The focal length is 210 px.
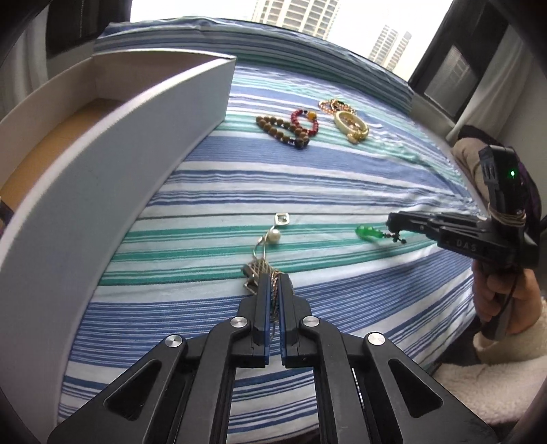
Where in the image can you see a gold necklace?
(257,270)

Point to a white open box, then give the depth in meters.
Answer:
(113, 164), 0.108 meters

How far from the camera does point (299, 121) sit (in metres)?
0.328

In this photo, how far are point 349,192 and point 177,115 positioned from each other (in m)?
0.218

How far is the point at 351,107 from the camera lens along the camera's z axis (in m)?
0.452

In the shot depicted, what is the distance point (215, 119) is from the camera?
0.813 ft

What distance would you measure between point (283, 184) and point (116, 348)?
0.746ft

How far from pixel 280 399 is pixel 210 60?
14.00 inches

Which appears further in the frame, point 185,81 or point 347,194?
point 347,194

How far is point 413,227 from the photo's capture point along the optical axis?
0.195 meters

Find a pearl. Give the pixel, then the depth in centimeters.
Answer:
(274, 236), 19.0 centimeters

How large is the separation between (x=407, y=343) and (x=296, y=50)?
2.410 feet

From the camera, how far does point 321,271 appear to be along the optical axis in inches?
7.42

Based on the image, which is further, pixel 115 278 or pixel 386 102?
pixel 386 102

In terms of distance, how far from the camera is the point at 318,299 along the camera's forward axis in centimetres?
17.3

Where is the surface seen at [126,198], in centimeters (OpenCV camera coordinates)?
(-11.5, -2.3, 13.9)

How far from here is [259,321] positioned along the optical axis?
8.2cm

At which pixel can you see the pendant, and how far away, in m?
(368, 233), 0.225 m

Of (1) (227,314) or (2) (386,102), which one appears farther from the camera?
(2) (386,102)

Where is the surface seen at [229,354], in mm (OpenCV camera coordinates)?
(-14, 44, 62)

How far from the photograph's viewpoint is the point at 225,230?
0.185 metres
